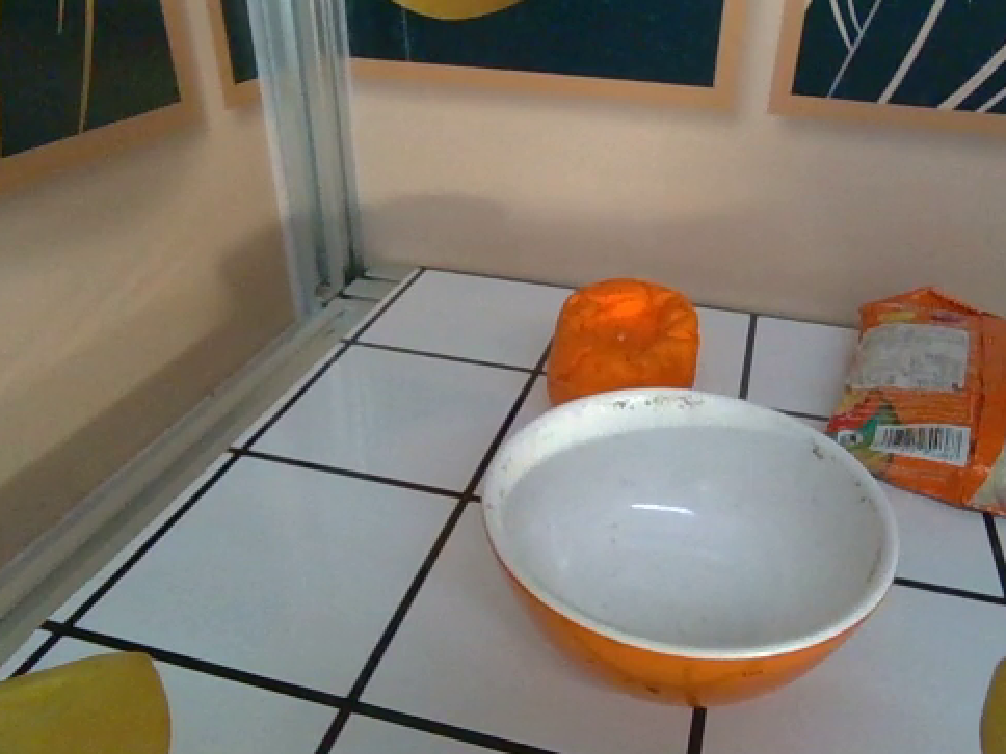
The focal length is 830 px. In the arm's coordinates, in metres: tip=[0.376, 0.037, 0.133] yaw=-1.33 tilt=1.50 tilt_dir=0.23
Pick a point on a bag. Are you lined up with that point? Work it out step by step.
Bag: at (975, 410)
Spot straight below the gripper: below the picture
Offset right in the picture: about 0.170 m
Offset up in the picture: about 0.220 m
Picture right, in the arm's axes = (cos(yaw), sin(yaw)) = (cos(-1.33), sin(-1.33)) = (0.238, -0.971)
Picture up, in the arm's axes = (-sin(yaw), cos(yaw)) = (0.971, 0.238)
Move = offset right * picture right + offset up * picture up = 0.170 * (0.238, -0.971) + 0.220 * (0.971, 0.238) = (0.254, -0.113) m
Target = tip + move = (0.376, 0.037) + (0.254, -0.113) = (0.630, -0.076) m
Length of the move = sqrt(0.254^2 + (-0.113)^2) = 0.278 m
Lined up (within 0.02 m)? 0.278 >= 0.02, so no
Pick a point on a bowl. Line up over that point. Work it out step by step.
Bowl: at (691, 539)
Spot straight below the gripper: below the picture
Offset right in the picture: about 0.046 m
Offset up in the picture: about 0.144 m
Picture right, in the arm's axes = (cos(yaw), sin(yaw)) = (cos(-1.33), sin(-1.33)) = (0.238, -0.971)
Picture up, in the arm's axes = (-sin(yaw), cos(yaw)) = (0.971, 0.238)
Move = offset right * picture right + offset up * picture up = 0.046 * (0.238, -0.971) + 0.144 * (0.971, 0.238) = (0.151, -0.010) m
Target = tip + move = (0.376, 0.037) + (0.151, -0.010) = (0.527, 0.027) m
Length of the move = sqrt(0.151^2 + (-0.010)^2) = 0.151 m
Already lined up (within 0.02 m)? 0.151 >= 0.02, so no
